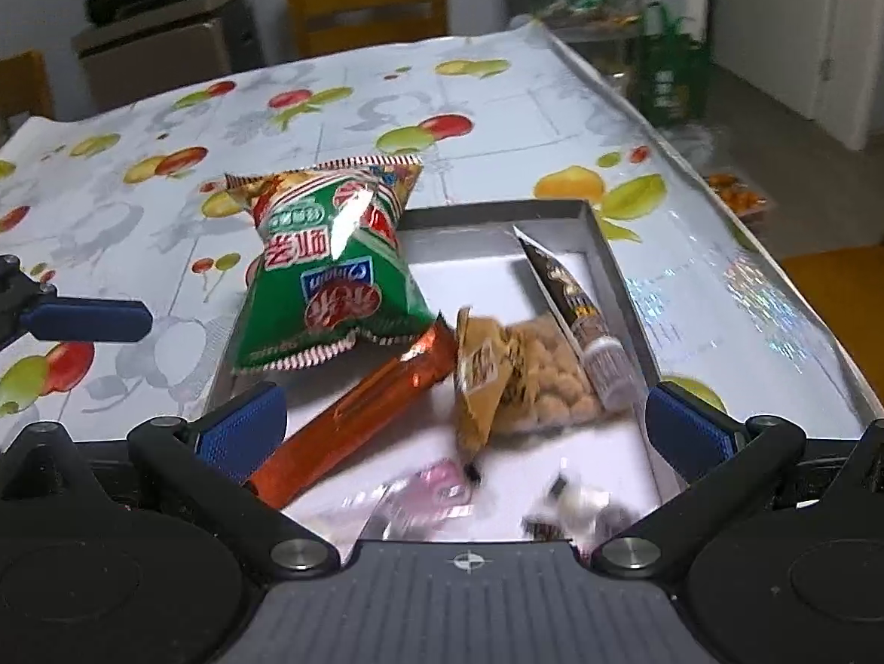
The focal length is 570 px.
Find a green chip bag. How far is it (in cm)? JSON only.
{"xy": [332, 281], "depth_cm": 25.4}
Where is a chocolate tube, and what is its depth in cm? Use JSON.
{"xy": [608, 367], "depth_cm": 23.8}
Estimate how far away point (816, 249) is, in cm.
147.1
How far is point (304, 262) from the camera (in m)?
0.25
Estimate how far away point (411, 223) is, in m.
0.34
